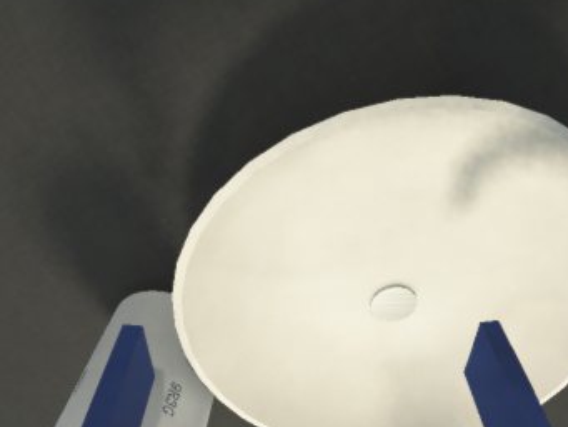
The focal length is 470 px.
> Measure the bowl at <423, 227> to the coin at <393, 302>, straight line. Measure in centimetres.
Approximately 3.6 cm.
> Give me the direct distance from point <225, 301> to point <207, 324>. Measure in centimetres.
Approximately 1.1 cm.
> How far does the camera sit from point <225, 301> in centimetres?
Approximately 16.9 cm.
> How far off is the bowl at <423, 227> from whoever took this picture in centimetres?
Approximately 17.0 cm.
